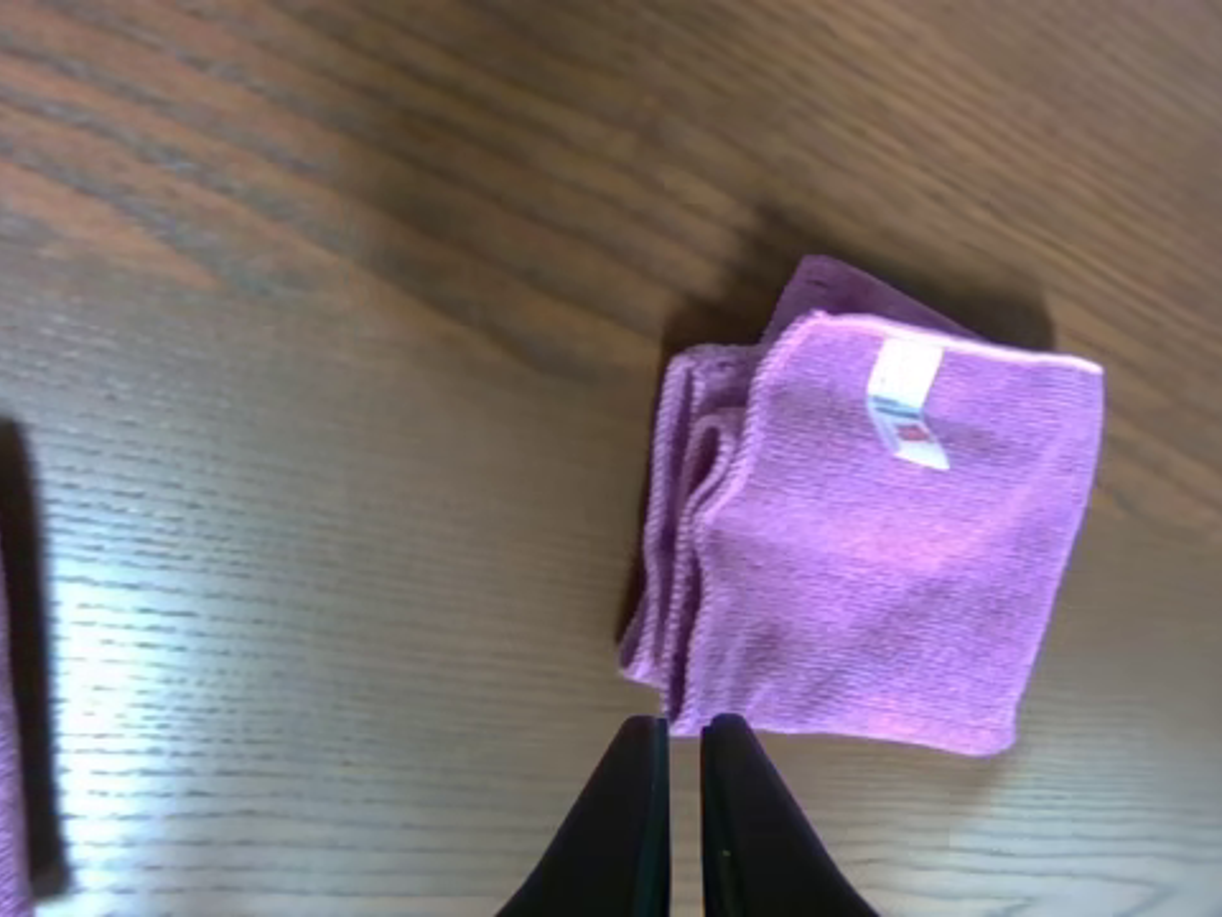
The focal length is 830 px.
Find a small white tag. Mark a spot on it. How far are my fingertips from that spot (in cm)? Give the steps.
Where the fingertips would meet: at (661, 753), depth ≈ 9.5 cm
Small white tag: at (910, 357), depth ≈ 23.0 cm
Ahead = object depth − fingertip depth = 23.0 − 9.5 = 13.5 cm
Right of the fingertips ≈ 6.8 cm
Down from the fingertips ≈ -6.2 cm
Total distance = √(ahead² + right² + down²) = √(13.5² + 6.8² + (-6.2)²) = 16.3 cm
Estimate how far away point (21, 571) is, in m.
0.184
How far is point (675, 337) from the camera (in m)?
0.243
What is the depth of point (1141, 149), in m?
0.312
